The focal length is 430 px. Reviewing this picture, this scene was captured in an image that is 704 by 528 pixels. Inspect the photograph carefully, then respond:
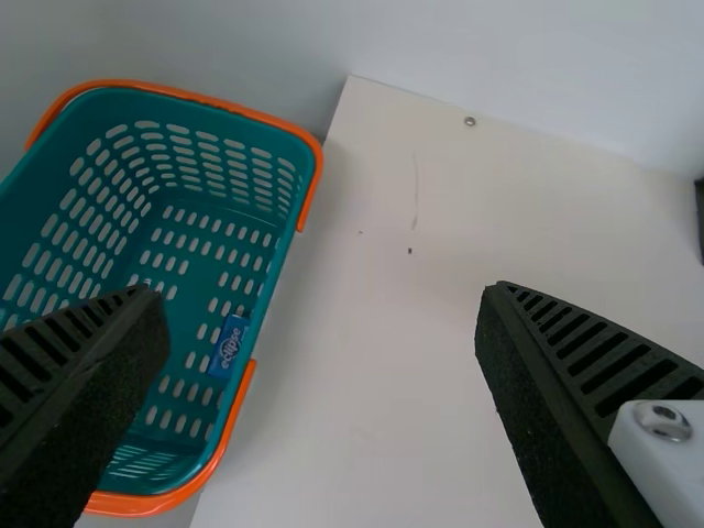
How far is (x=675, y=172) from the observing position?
1.877 feet

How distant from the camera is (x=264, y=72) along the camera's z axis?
1.926 feet

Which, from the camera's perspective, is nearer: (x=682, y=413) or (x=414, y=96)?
(x=682, y=413)

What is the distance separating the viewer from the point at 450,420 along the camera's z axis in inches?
16.22

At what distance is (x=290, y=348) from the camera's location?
1.377 ft

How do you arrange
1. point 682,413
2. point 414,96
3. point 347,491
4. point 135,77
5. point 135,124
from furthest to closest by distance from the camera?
point 135,77, point 414,96, point 135,124, point 347,491, point 682,413

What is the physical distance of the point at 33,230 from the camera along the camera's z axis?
410 mm

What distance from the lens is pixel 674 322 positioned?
485 mm

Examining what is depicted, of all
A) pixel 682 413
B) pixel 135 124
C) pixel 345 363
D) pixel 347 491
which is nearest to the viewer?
pixel 682 413

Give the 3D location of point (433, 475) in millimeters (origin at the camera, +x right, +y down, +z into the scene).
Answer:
(75, 201, 391)

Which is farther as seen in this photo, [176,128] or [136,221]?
[136,221]

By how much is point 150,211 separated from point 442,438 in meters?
0.468

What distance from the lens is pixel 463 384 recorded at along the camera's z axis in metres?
0.427

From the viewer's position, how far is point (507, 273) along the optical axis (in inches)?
18.95

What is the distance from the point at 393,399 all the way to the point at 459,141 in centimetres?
32.8

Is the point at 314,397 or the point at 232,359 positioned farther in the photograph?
the point at 232,359

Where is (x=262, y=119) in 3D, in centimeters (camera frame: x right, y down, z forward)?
(-9.5, -14.6, 45.3)

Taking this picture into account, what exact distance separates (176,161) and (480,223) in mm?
381

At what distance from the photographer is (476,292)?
468mm

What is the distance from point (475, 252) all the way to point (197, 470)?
347mm

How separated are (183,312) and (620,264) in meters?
0.543

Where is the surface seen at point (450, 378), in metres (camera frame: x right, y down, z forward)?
(0.098, 0.121, 0.427)

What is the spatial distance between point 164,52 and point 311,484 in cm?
58.0
